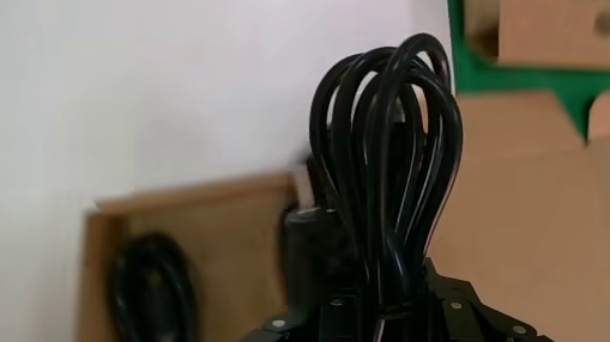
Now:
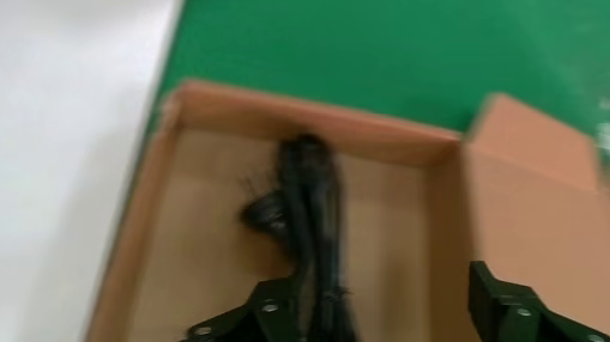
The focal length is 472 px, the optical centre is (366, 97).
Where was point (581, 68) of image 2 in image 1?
out of view
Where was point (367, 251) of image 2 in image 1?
out of view
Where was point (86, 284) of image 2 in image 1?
out of view
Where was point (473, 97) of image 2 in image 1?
out of view
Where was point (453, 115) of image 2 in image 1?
out of view
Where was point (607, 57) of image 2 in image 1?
out of view
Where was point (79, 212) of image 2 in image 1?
out of view
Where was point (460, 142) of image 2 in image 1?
out of view
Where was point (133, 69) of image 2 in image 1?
out of view
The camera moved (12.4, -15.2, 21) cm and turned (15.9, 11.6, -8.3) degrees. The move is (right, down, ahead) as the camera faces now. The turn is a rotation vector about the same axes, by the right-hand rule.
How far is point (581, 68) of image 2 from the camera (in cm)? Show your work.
Match in image 1: out of view, so can't triangulate
Depth ~ 45.8 cm
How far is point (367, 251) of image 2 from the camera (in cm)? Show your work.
Match in image 1: out of view, so can't triangulate
Depth ~ 30.3 cm
